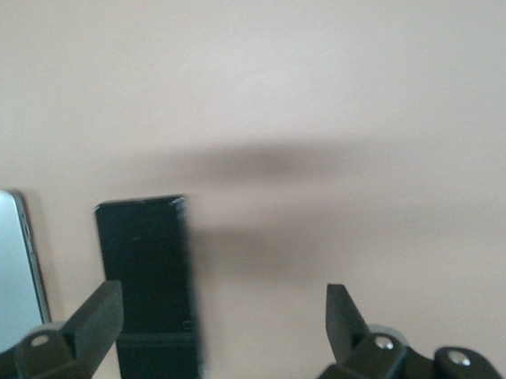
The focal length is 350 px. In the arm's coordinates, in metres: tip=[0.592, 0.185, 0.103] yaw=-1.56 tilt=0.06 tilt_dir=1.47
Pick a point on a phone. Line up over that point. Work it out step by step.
Phone: at (4, 302)
Spot straight below the gripper: (243, 224)
Offset right in the image ≈ -0.201 m
Offset up in the image ≈ -0.065 m
Image right, in the arm's axes = (cos(yaw), sin(yaw)) = (cos(-1.56), sin(-1.56)) = (0.011, -1.000)
Image up, in the arm's axes = (-sin(yaw), cos(yaw)) = (1.000, 0.011)
Move = offset right × image right + offset up × image up = -0.201 × (0.011, -1.000) + (-0.065) × (1.000, 0.011) = (-0.067, 0.200) m
New position = tip + move = (0.592, 0.185) + (-0.067, 0.200) = (0.525, 0.385) m
Length of the move = √((-0.067)² + 0.200²) = 0.211 m
Already lined up (within 0.02 m)? 0.211 ≥ 0.02, so no
